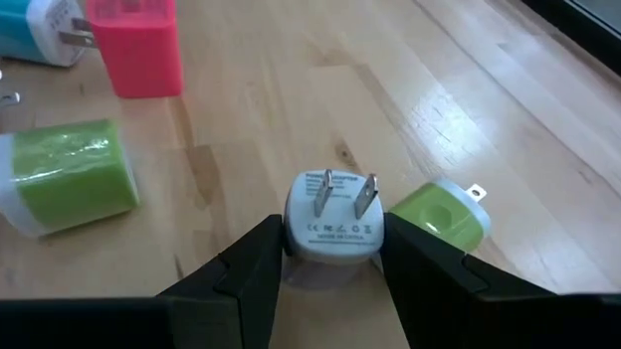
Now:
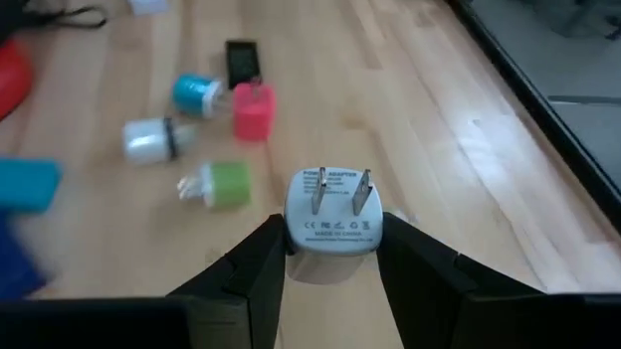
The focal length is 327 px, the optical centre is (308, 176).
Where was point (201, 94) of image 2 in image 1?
[22, 8]
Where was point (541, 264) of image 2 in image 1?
out of view
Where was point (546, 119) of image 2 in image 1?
[591, 35]
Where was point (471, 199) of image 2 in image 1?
[535, 150]
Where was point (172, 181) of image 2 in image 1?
out of view
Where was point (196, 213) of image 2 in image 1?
[17, 247]
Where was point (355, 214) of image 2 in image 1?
moved
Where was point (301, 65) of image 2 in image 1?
out of view
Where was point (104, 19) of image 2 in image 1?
out of view
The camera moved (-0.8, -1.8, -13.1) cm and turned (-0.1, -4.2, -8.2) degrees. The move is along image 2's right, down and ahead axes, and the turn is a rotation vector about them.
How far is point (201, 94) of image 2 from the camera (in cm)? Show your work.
In image 1: (22, 8)
Lens distortion: small
With the camera's turn undone = (22, 8) rotated by (0.1, 4.2, 8.2) degrees = (86, -19)
Parallax in x = 86 - 201 = -115 px
Pixels from centre = 86 - 308 = -222 px
Depth = (focal length * move right - pixels from centre * move ahead) / parallax = (327 * (-0.8) - (-222) * (-13.1)) / (-115) = (-261.6 - 2908.2) / (-115) = -3169.8 / (-115) = 27.6 cm
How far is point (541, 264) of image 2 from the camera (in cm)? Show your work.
In image 1: out of view, so can't triangulate
Estimated depth: about 28.7 cm
